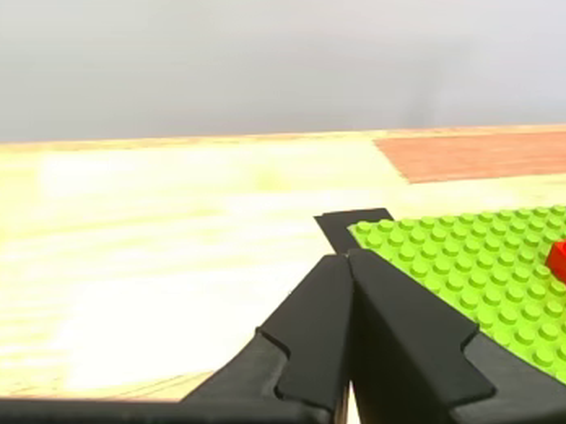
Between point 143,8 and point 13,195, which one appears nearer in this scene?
point 13,195

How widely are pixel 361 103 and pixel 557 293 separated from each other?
79.5cm

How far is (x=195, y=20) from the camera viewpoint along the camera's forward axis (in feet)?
3.156

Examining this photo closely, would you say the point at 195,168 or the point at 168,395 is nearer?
the point at 168,395

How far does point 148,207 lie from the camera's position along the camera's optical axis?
0.418m

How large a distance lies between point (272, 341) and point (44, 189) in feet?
1.258

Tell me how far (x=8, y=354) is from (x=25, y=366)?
11 millimetres

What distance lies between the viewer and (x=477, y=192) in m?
0.489

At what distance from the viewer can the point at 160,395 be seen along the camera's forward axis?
0.290m

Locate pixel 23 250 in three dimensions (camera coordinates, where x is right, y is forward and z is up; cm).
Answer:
(-14.7, 36.7, -2.2)

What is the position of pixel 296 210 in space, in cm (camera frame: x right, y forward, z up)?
(0.9, 43.5, 0.2)

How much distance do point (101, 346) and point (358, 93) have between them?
892mm

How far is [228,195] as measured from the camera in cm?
44.2

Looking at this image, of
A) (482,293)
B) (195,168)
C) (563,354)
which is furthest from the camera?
(195,168)

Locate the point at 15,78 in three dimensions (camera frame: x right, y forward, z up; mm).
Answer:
(-391, 923, 195)

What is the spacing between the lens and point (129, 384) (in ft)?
0.965

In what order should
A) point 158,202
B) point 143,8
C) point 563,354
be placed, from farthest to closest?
point 143,8 > point 158,202 > point 563,354

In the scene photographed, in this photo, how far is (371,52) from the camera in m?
1.090

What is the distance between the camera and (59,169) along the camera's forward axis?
446mm

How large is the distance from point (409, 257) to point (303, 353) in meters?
0.339

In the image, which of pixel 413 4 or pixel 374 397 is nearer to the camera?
pixel 374 397

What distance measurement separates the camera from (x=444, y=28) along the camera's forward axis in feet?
3.625

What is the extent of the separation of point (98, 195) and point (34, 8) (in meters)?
0.578
